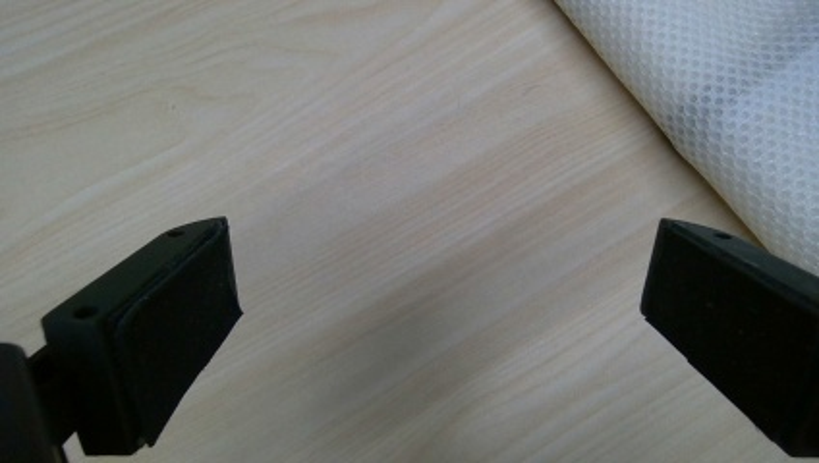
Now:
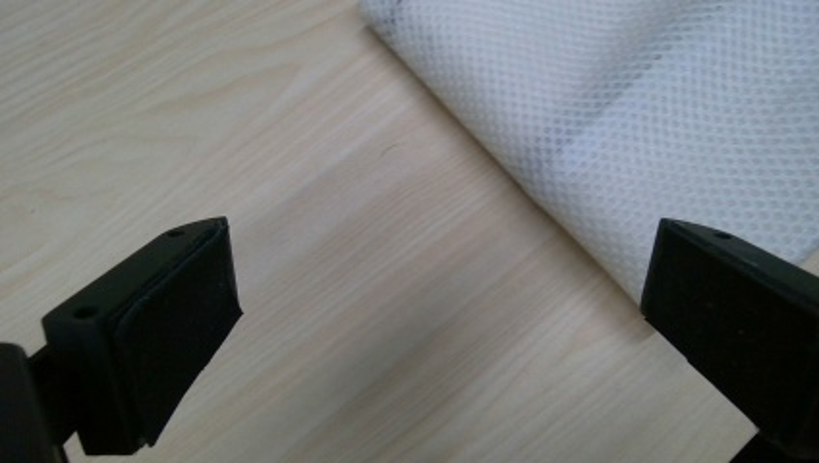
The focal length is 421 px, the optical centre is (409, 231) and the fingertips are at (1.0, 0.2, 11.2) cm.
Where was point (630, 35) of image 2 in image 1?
out of view
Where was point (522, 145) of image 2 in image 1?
[681, 96]
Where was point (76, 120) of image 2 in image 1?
[220, 23]
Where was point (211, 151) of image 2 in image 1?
[352, 69]
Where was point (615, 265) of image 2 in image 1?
[774, 236]
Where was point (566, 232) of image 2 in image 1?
[715, 192]
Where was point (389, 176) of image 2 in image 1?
[530, 115]
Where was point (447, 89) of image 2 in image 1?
[598, 31]
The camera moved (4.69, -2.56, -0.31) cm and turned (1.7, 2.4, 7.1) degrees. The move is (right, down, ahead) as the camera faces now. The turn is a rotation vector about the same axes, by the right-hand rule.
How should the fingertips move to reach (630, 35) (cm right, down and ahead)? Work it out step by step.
In image 1: out of view, so can't triangulate
Estimated depth ≈ 18.4 cm
Right of the camera ≈ 9.8 cm
Down from the camera ≈ -8.7 cm
From the fingertips = (right, down, depth) - fingertips = (9.8, -8.7, 18.4) - (1.0, 0.2, 11.2) = (8.8, -8.9, 7.2) cm
Would the fingertips close on that exact spot? no
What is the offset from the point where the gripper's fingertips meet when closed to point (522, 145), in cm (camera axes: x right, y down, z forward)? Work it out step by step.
In image 1: (681, 96)
Lens distortion: small
Without the rotation = (681, 96) rotated by (-1.7, -2.4, -7.1) degrees = (637, 82)
Parallax in x = 637 - 522 = 115 px
Pixels from centre = 637 - 409 = 228 px
Depth = (focal length * move right - pixels from centre * move ahead) / parallax = (421 * 4.69 - 228 * (-0.31)) / 115 = (1974.49 - (-70.68)) / 115 = 2045.17 / 115 = 17.8 cm
Right of the camera = (x - centre x) * depth / focal length = (522 - 409) * 17.8 / 421 = 4.8 cm
Down from the camera = (y - centre y) * depth / focal length = (145 - 231) * 17.8 / 421 = -3.6 cm
From the fingertips = (right, down, depth) - fingertips = (4.8, -3.6, 17.8) - (1.0, 0.2, 11.2) = (3.8, -3.8, 6.6) cm
Would the fingertips close on that exact spot? no
